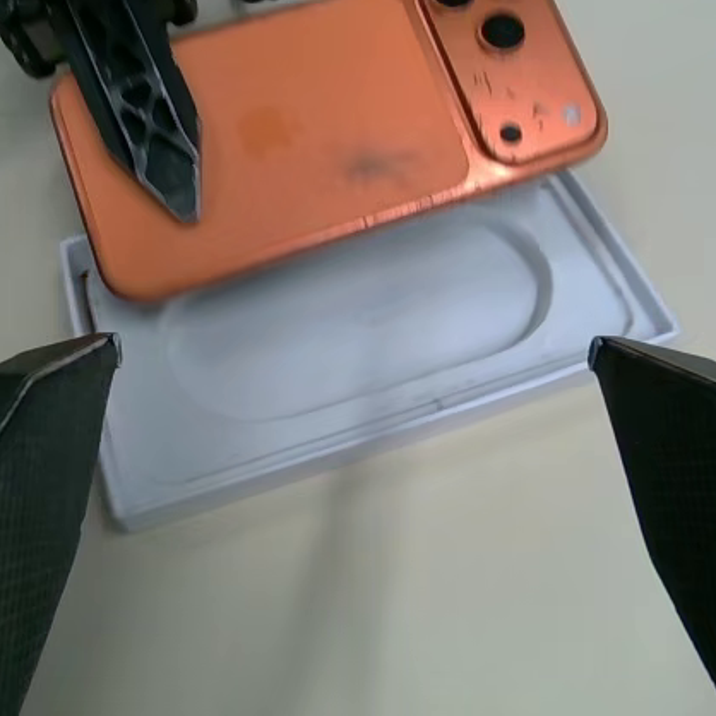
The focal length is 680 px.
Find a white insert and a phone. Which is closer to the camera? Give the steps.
White insert: pixel (269, 377), depth ≈ 22.1 cm
Phone: pixel (360, 108), depth ≈ 20.0 cm
Comparison: 20.0 < 22.1
Closer to the camera: phone
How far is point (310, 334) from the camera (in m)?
0.229
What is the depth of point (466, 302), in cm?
23.6
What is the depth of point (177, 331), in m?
0.230
